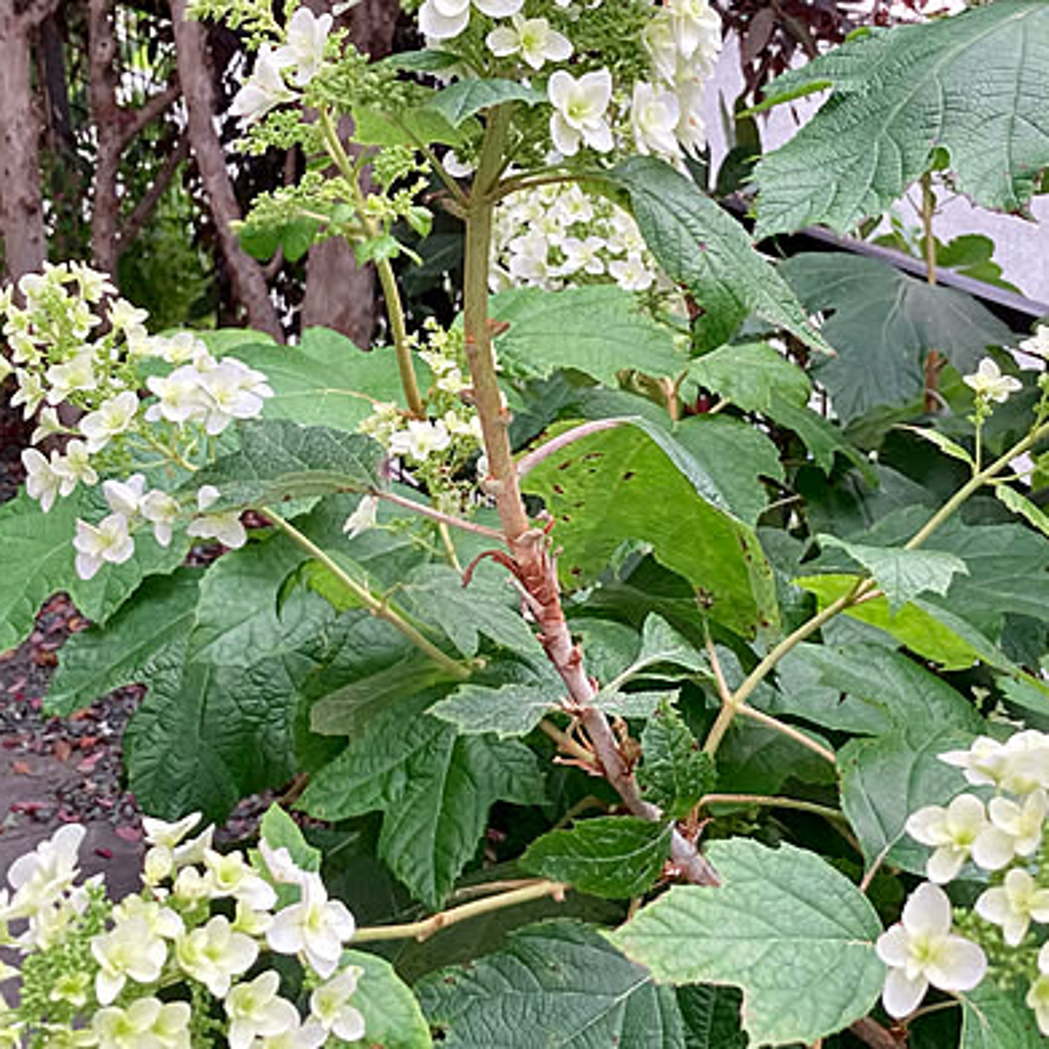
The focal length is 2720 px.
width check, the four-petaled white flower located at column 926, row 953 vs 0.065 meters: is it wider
No.
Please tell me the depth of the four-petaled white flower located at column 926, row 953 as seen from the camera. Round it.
Approximately 0.90 meters.
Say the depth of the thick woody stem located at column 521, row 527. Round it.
Approximately 1.02 meters.
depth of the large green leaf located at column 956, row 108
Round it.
Approximately 1.15 meters.
